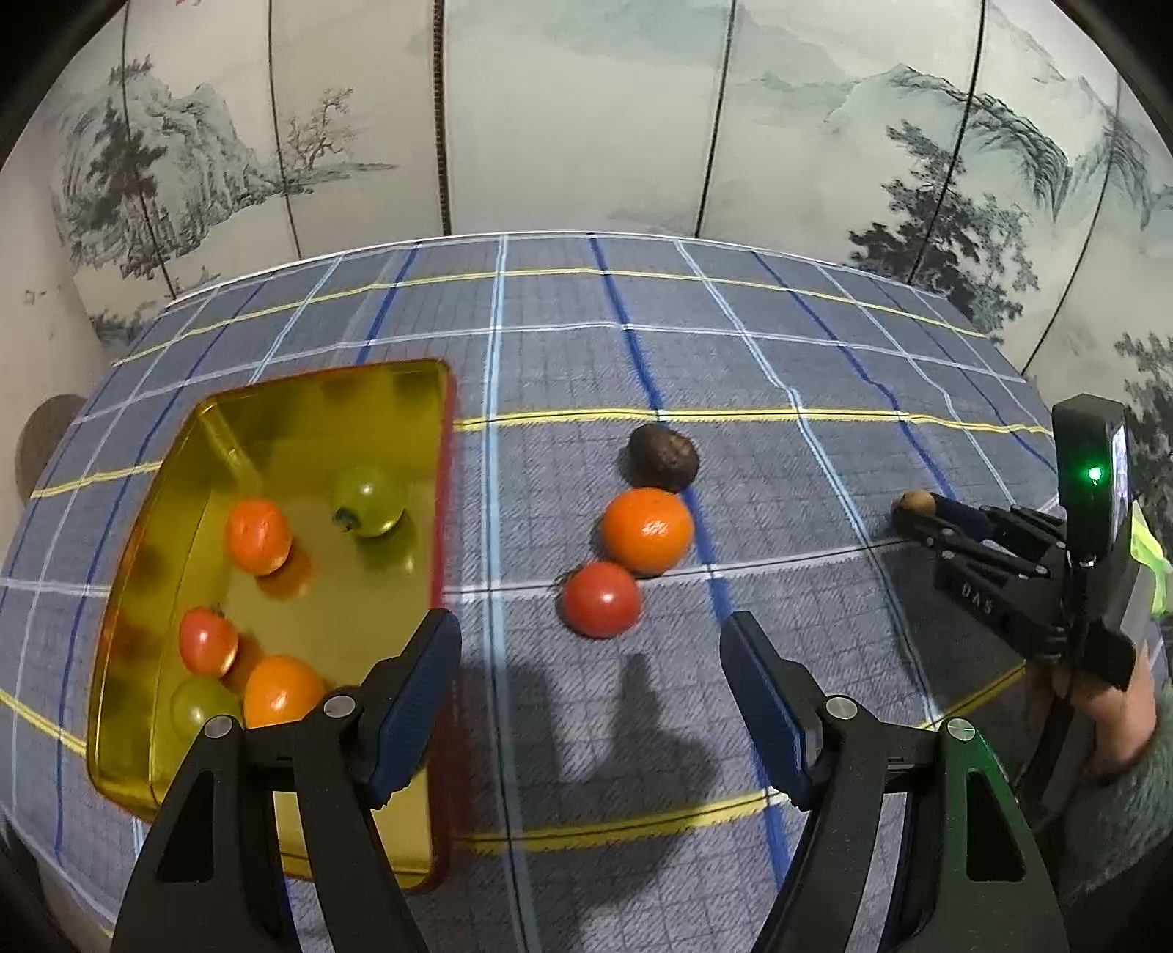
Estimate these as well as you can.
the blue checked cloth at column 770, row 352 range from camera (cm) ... 33
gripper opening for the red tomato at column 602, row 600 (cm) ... 3
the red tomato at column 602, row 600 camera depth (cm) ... 17
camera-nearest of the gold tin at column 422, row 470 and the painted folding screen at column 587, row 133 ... gold tin
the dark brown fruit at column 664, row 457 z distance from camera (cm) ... 22
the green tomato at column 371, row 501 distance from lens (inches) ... 7
